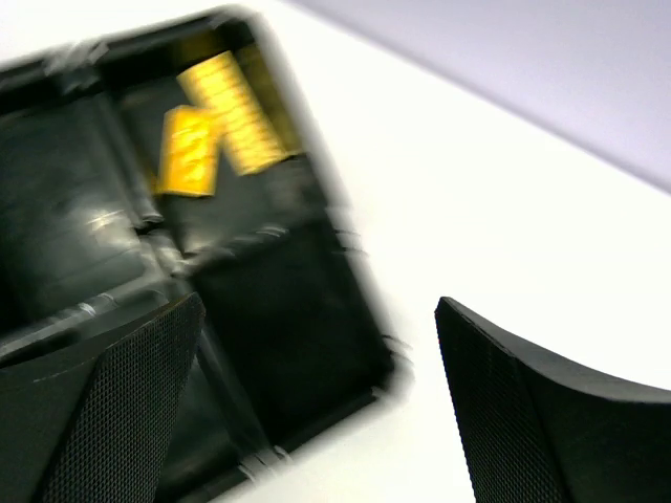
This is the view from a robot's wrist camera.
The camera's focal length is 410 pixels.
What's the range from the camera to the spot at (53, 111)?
Approximately 31.1 cm.
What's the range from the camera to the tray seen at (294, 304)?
Approximately 36.9 cm.
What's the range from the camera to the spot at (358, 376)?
Approximately 37.4 cm.
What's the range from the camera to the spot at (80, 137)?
Approximately 32.3 cm.
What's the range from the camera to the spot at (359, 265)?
Approximately 39.2 cm.
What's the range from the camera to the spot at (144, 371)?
Approximately 10.5 cm.
